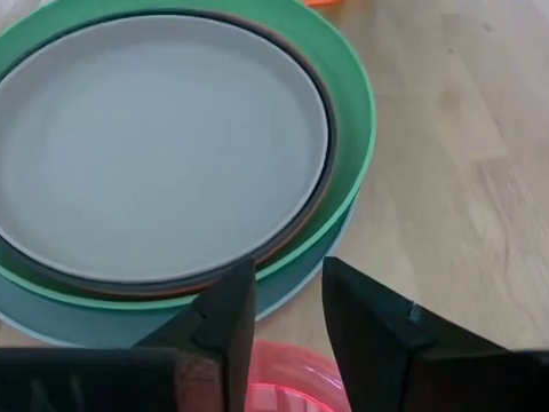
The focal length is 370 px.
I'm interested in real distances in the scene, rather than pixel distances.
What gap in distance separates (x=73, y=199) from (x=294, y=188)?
0.11m

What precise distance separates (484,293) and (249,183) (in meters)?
0.15

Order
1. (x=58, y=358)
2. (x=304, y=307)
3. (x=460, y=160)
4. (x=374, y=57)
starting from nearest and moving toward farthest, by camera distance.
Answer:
(x=58, y=358), (x=304, y=307), (x=460, y=160), (x=374, y=57)

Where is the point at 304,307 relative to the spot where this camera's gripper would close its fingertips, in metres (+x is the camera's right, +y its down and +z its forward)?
(0.013, 0.037, 0.096)

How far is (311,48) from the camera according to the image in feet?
0.83

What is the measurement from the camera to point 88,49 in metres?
0.23

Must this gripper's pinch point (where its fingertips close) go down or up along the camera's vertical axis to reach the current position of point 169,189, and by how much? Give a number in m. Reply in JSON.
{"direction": "up", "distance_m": 0.028}

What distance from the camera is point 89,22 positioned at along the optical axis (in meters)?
0.23

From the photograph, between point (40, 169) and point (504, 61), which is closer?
point (40, 169)

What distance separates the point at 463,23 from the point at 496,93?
0.288 feet

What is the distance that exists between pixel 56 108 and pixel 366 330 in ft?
0.71

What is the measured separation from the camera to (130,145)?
21.0 centimetres

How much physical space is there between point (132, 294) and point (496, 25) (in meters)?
0.38

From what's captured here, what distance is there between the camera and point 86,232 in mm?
173

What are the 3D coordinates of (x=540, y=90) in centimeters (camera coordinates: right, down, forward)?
(20.9, -9.0, 30.3)

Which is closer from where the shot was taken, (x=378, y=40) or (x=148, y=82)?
(x=148, y=82)

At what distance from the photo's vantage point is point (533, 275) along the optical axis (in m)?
0.22

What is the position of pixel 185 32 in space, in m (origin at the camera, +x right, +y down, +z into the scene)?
(-0.058, -0.114, 0.239)

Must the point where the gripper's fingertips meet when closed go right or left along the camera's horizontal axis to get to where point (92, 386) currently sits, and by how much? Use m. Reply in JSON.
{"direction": "left", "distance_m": 0.021}

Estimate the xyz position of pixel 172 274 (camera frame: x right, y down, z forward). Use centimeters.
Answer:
(-4.4, 2.9, 15.4)

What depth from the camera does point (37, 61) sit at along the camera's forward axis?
21.1 centimetres

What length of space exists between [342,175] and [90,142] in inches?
5.64

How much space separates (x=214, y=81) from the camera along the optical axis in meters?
0.23

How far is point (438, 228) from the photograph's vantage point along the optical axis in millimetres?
236

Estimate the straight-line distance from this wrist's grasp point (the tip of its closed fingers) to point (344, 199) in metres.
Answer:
0.09

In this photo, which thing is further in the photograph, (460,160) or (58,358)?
(460,160)

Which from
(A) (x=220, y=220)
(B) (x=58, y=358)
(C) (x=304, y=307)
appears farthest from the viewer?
(C) (x=304, y=307)
